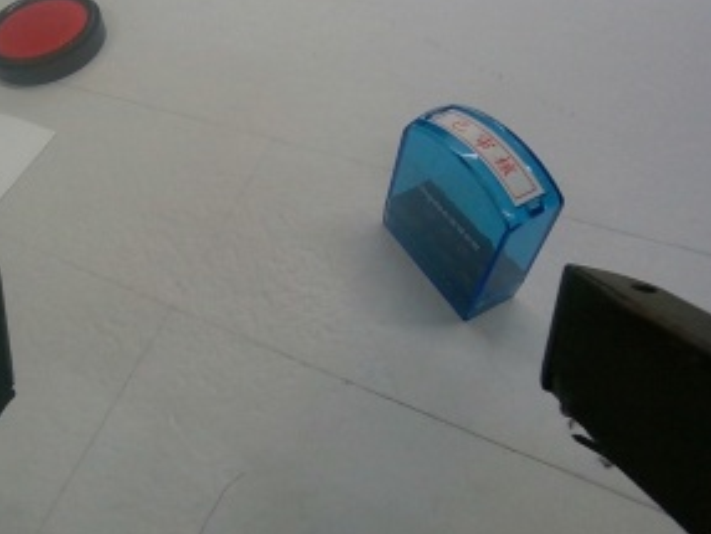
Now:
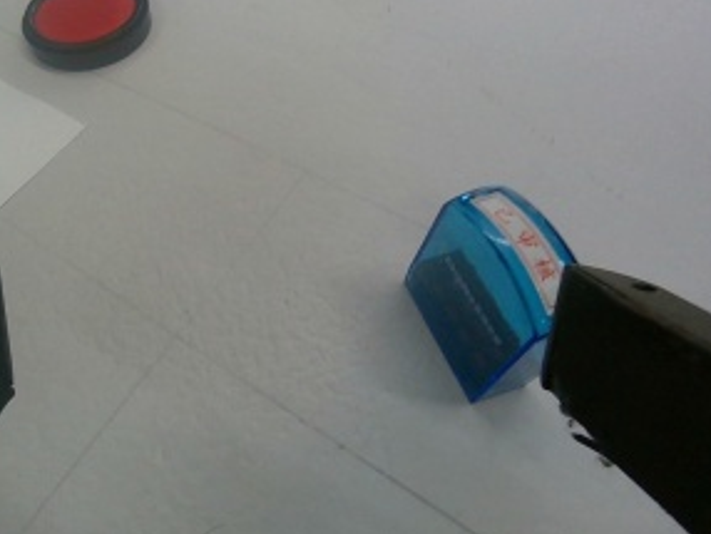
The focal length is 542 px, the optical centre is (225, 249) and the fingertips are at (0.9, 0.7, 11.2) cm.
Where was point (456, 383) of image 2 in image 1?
[446, 305]
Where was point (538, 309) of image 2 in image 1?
[505, 202]
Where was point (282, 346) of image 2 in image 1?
[275, 300]
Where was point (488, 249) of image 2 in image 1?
[452, 160]
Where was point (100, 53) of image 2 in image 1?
[60, 63]
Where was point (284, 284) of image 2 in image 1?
[269, 243]
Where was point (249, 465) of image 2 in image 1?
[261, 414]
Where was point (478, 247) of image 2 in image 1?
[443, 161]
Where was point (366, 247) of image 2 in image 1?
[342, 197]
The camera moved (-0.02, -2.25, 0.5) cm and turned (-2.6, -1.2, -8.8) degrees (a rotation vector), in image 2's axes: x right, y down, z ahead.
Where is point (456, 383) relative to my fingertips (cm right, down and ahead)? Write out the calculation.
Same point in image 1: (446, 305)
Lens distortion: small
Corrected for the turn = (446, 305) rotated by (2.6, 1.2, 8.8) degrees = (449, 315)
Parallax in y = 315 - 383 = -68 px
Pixels from centre = 315 - 249 = 66 px
Depth = (focal length * move down - pixels from centre * move ahead) / parallax = (542 * (-2.25) - 66 * 0.5) / (-68) = (-1219.5 - 33) / (-68) = -1252.5 / (-68) = 18.4 cm
Right of the camera = (x - centre x) * depth / focal length = (456 - 225) * 18.4 / 542 = 7.8 cm
Down from the camera = (y - centre y) * depth / focal length = (383 - 249) * 18.4 / 542 = 4.5 cm
From the fingertips = (right, down, depth) - fingertips = (7.8, 4.5, 18.4) - (0.9, 0.7, 11.2) = (6.9, 3.8, 7.2) cm
If I closed now, would that point be between the fingertips? no
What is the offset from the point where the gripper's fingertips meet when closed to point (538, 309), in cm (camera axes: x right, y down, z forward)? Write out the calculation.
Same point in image 1: (505, 202)
Lens distortion: small
Corrected for the turn = (505, 202) rotated by (2.6, 1.2, 8.8) degrees = (526, 222)
Parallax in y = 222 - 309 = -87 px
Pixels from centre = 222 - 249 = -27 px
Depth = (focal length * move down - pixels from centre * move ahead) / parallax = (542 * (-2.25) - (-27) * 0.5) / (-87) = (-1219.5 - (-13.5)) / (-87) = -1206 / (-87) = 13.9 cm
Right of the camera = (x - centre x) * depth / focal length = (538 - 225) * 13.9 / 542 = 8.0 cm
Down from the camera = (y - centre y) * depth / focal length = (309 - 249) * 13.9 / 542 = 1.5 cm
From the fingertips = (right, down, depth) - fingertips = (8.0, 1.5, 13.9) - (0.9, 0.7, 11.2) = (7.1, 0.8, 2.7) cm
If I closed now, would that point be between the fingertips? no
